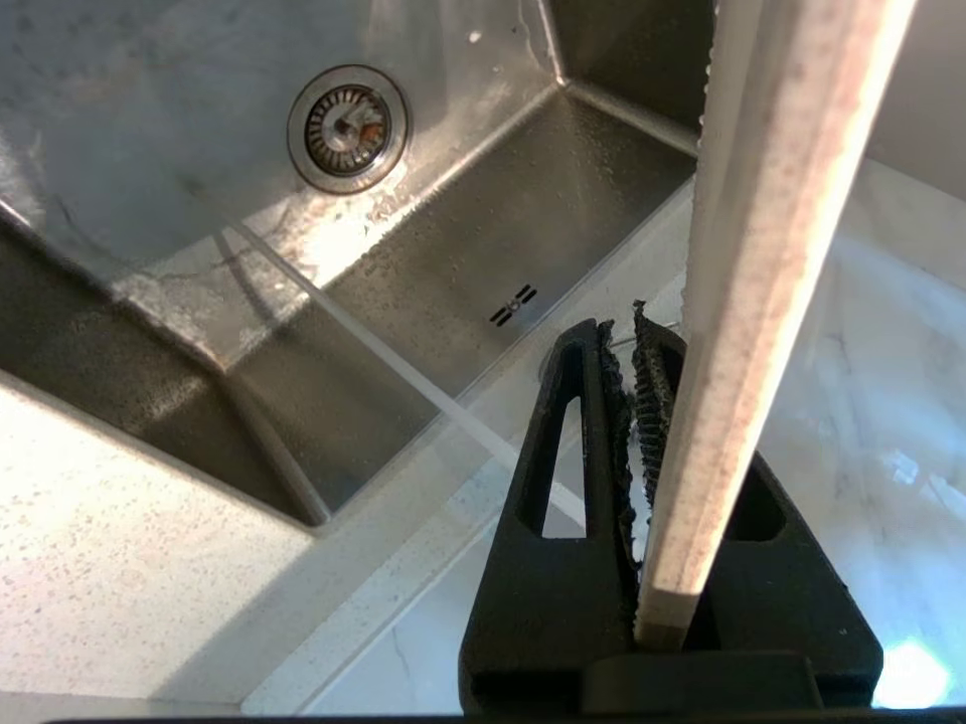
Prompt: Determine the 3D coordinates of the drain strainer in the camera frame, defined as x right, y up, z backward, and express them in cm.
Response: (-19.0, 22.2, -57.7)

